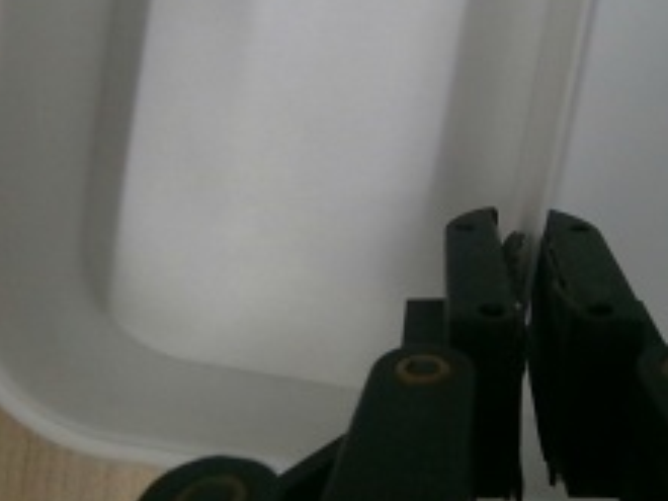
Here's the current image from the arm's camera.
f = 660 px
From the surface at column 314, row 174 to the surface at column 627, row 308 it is 0.070 m.
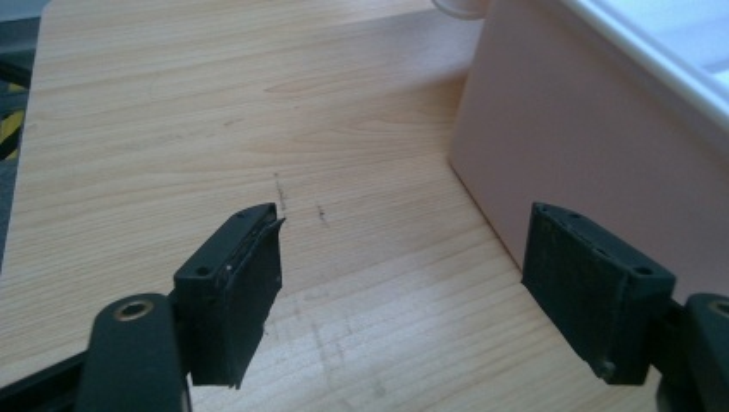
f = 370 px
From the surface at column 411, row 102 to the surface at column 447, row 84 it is 0.037 m.
